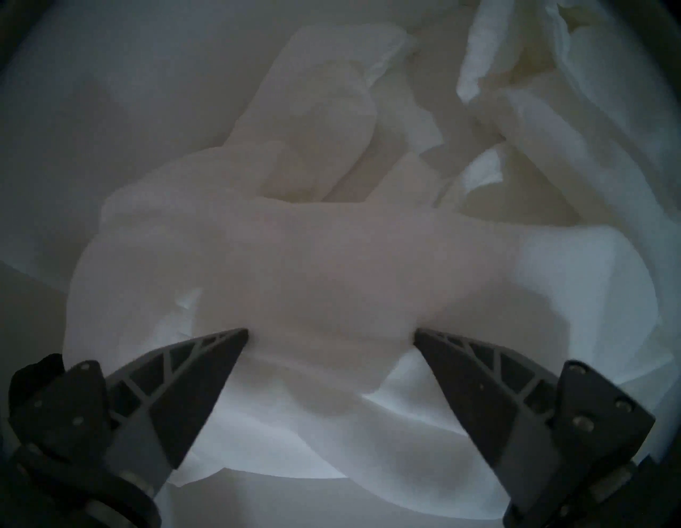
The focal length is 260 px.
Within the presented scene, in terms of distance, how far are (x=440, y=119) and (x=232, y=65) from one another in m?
0.283

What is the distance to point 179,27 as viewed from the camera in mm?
249

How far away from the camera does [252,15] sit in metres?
0.268

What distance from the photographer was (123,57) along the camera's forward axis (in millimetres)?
248

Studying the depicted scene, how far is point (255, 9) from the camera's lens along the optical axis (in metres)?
0.264

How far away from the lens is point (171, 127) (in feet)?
1.124

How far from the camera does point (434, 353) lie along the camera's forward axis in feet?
0.313

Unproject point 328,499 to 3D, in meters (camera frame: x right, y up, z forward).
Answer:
(-0.005, -0.149, 0.139)

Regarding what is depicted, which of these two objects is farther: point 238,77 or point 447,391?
point 238,77

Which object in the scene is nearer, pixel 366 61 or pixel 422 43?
pixel 366 61

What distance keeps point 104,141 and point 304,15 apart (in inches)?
13.20

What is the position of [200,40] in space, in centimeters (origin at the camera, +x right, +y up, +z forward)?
(-17.2, 27.8, 27.1)

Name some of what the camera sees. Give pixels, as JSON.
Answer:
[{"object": "white tops", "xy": [331, 265]}]

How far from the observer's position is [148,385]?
0.226 ft

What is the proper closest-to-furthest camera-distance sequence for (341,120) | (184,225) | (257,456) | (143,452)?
(143,452), (257,456), (184,225), (341,120)

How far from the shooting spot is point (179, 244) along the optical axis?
0.486 feet

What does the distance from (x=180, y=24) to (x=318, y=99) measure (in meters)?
0.228

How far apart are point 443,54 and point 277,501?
45.3 centimetres
